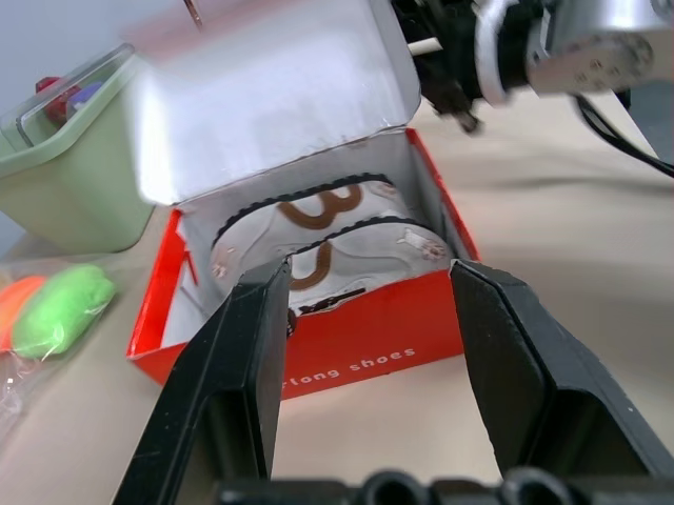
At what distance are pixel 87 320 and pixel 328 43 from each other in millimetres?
315

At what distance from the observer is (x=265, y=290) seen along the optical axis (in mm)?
78

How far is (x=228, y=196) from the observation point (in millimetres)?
311

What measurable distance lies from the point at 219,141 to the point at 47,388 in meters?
0.258

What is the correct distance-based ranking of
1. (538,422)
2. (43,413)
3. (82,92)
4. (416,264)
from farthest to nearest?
(82,92) > (43,413) > (416,264) > (538,422)

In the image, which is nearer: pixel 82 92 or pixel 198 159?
pixel 198 159

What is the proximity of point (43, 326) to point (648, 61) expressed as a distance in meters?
0.464

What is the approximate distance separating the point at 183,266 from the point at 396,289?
0.546ft

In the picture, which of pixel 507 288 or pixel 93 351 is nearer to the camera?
pixel 507 288

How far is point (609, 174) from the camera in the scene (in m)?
0.317

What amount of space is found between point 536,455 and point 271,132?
0.917 ft

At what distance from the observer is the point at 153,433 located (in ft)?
0.192

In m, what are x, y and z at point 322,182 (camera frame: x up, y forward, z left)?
(0.051, 0.307, 0.010)

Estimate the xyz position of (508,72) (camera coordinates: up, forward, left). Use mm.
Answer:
(113, 257, -107)

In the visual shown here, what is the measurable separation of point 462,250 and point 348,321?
79 millimetres

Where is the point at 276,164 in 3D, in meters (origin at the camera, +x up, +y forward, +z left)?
(0.064, 0.303, 0.044)

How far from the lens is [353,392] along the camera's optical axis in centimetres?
25.4

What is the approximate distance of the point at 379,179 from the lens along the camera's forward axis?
0.295 metres

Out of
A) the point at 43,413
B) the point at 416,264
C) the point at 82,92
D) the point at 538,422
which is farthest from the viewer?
the point at 82,92

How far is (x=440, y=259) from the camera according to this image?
0.249m

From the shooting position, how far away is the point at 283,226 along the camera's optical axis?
11.41 inches

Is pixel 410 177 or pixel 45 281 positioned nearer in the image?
pixel 410 177

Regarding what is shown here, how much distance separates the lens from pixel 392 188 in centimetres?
29.0
